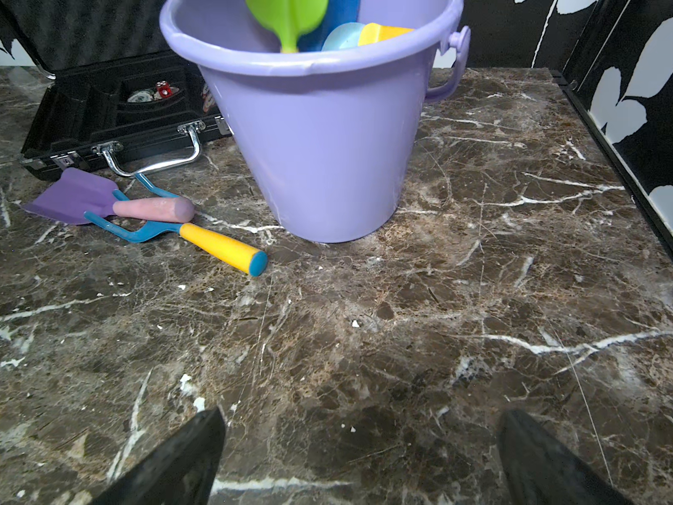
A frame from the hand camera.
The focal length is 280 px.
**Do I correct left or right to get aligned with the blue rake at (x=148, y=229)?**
left

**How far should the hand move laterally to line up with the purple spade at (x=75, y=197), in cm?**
34.3 centimetres to the left

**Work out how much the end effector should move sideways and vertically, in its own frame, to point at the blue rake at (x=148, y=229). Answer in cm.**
23.4 centimetres to the left / 2.4 centimetres down

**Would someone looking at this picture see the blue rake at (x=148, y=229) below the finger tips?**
no

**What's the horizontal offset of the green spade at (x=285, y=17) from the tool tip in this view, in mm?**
65 millimetres to the left

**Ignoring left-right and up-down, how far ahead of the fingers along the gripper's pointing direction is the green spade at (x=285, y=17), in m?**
0.244 metres

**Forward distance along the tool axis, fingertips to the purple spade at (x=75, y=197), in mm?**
272 millimetres

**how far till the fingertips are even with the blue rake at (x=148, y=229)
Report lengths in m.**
0.230 metres

